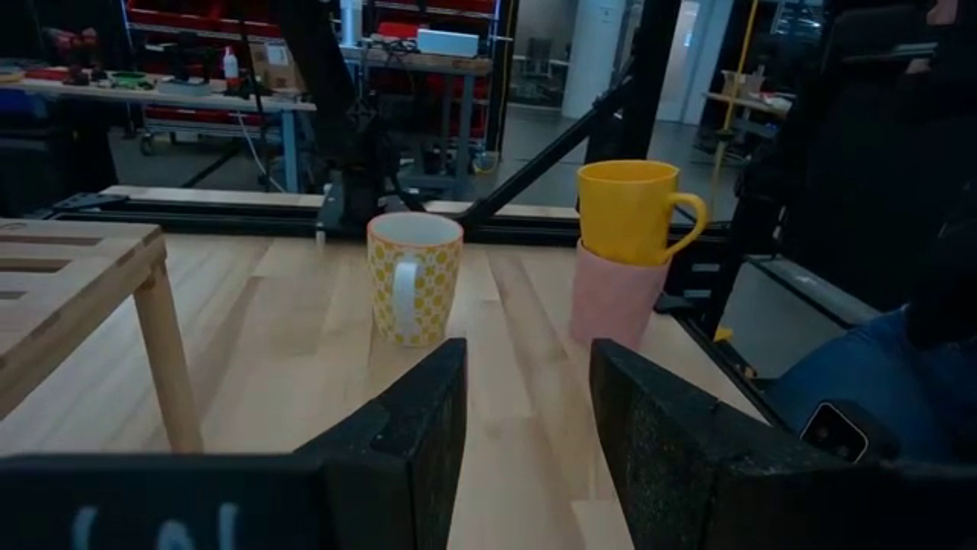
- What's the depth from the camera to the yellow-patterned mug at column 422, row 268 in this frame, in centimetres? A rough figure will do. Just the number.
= 42
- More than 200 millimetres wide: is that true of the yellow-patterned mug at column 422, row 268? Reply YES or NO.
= NO
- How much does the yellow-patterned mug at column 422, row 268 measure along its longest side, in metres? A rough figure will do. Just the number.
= 0.12
